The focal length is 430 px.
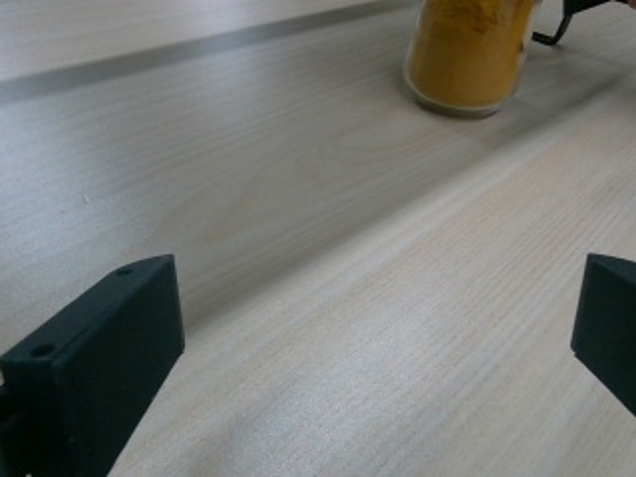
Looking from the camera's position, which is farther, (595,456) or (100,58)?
(100,58)

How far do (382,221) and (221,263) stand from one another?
7.4cm

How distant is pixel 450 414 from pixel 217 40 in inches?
12.56

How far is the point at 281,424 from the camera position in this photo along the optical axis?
130 millimetres

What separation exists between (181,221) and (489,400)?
14.0 cm

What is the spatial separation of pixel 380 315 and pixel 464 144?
13.8cm

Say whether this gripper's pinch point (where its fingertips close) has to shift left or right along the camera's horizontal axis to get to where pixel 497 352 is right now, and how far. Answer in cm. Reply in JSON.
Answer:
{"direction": "right", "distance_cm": 4.8}

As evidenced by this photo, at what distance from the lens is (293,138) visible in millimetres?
244

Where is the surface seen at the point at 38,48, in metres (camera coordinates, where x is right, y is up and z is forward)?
(-0.196, 0.134, 0.309)

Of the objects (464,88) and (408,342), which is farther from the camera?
(464,88)

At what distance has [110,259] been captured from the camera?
6.84 inches

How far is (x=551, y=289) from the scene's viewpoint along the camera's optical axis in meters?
0.173

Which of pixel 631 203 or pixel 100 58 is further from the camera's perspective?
pixel 100 58

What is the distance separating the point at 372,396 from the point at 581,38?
43.7 centimetres

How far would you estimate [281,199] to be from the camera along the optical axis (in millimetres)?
205

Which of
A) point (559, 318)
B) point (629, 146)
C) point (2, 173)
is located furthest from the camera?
point (629, 146)

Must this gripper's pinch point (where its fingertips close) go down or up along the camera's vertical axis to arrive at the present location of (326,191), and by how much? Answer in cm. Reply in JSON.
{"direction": "up", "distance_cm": 2.9}

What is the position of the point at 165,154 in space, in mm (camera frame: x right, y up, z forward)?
(-79, 44, 227)

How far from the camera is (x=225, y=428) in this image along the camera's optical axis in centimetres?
12.8

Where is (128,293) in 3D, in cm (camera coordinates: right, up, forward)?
(-3.2, -0.9, 7.3)

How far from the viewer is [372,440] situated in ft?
0.418

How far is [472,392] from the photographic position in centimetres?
13.9

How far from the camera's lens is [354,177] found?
0.220 metres

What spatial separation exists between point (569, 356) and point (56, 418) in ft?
0.514

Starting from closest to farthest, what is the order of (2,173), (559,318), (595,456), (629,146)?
(595,456), (559,318), (2,173), (629,146)

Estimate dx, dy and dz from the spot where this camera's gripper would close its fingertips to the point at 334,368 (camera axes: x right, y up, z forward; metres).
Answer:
(-0.010, -0.037, 0.032)

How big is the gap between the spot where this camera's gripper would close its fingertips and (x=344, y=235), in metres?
0.078
